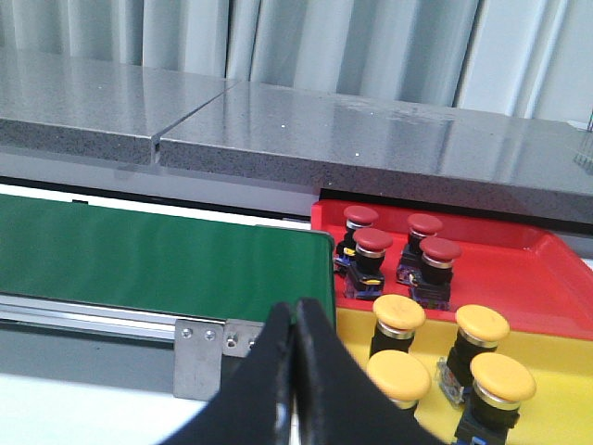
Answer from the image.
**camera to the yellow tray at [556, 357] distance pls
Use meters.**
Approximately 0.402 m.

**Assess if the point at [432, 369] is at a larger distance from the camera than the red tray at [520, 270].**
no

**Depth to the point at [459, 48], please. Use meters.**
The depth is 1.156 m.

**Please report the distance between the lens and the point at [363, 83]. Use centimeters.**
Maybe 125.3 cm.

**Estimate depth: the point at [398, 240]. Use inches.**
It's 24.1 in away.

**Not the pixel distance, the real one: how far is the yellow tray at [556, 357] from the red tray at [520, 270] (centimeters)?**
approx 18.8 cm

